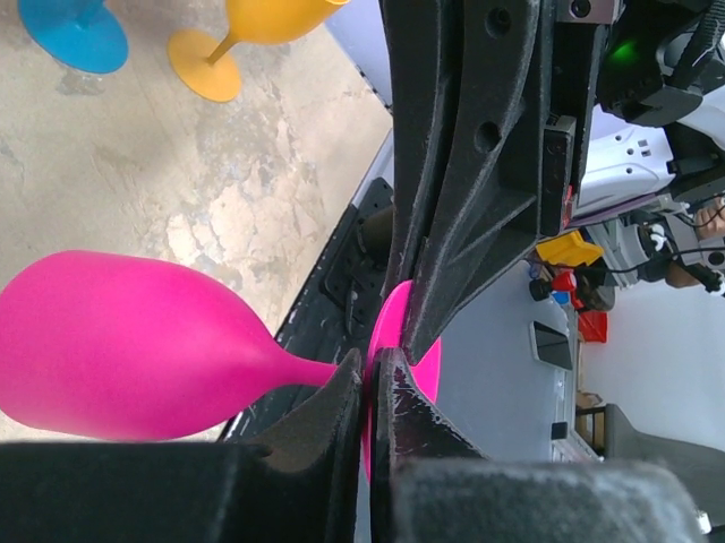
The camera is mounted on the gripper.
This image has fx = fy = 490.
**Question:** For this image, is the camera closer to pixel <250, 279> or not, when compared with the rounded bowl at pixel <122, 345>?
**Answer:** no

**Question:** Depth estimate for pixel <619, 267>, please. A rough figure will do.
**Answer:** 134 cm

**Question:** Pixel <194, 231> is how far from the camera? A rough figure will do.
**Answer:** 42 cm

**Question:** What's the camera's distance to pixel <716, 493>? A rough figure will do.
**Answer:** 187 cm

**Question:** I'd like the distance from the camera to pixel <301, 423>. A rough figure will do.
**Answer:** 9 cm

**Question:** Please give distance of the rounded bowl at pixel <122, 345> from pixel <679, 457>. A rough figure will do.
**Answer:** 259 cm

